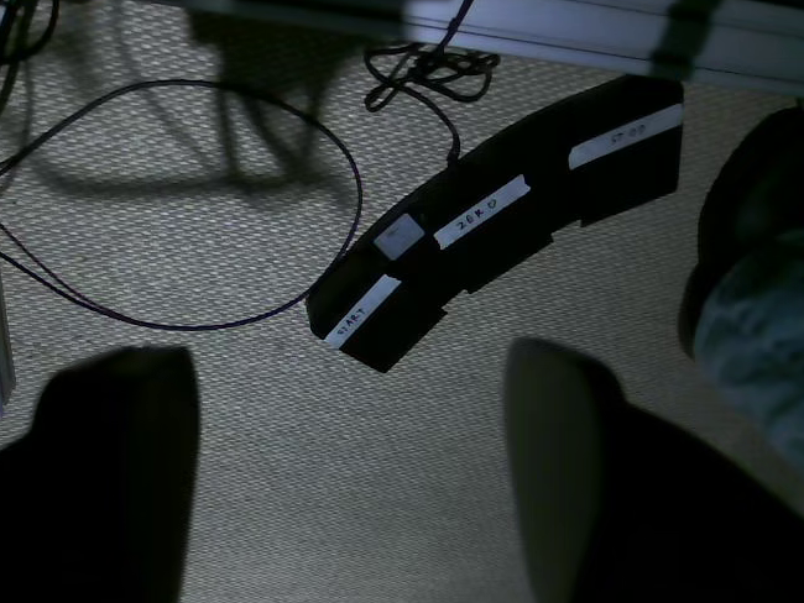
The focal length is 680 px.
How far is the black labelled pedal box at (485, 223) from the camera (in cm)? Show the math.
Real size ≈ 43.2 cm
Endpoints: (313, 332), (683, 99)
Size in pixels = √((683 − 313)² + (332 − 99)²) = 437 px
Distance from the camera = focal length × real size ÷ size in pixels = 680 × 43.2 ÷ 437 = 67.2 cm
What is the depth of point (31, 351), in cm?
77.6
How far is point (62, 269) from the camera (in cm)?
72.3
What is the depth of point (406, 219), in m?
0.702
